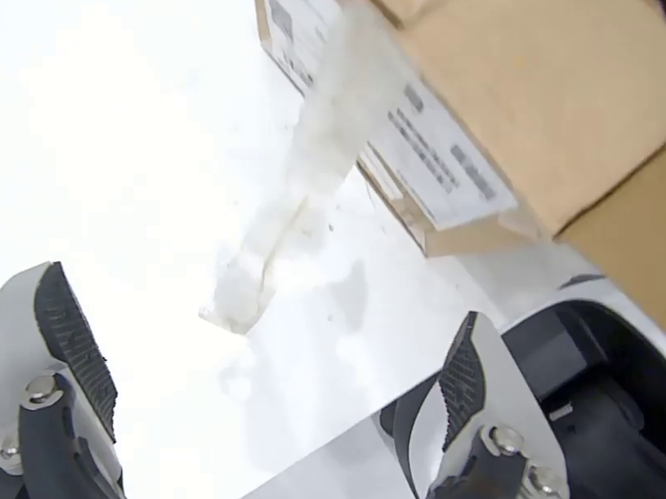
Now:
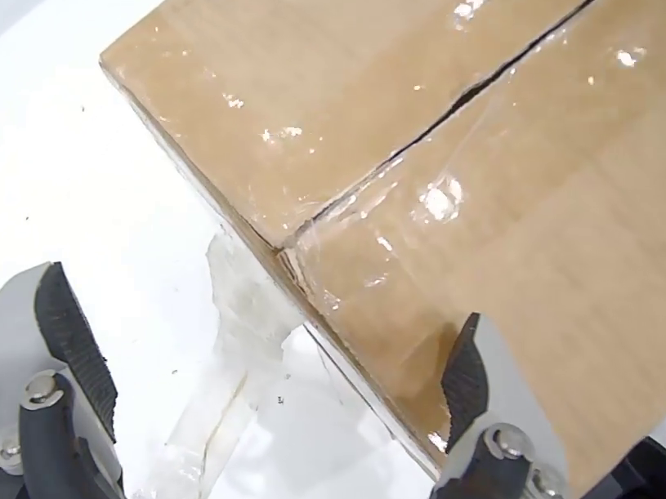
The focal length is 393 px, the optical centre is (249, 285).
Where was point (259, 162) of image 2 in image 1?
out of view
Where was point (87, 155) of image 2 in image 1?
out of view
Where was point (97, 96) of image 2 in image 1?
out of view
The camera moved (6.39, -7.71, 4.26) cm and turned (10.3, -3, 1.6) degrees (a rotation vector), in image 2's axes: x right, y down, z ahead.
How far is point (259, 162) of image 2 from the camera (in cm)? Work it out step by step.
Match in image 1: out of view, so can't triangulate
Depth ≈ 14.7 cm
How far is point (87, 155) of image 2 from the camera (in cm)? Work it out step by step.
Match in image 1: out of view, so can't triangulate
Depth ≈ 34.2 cm
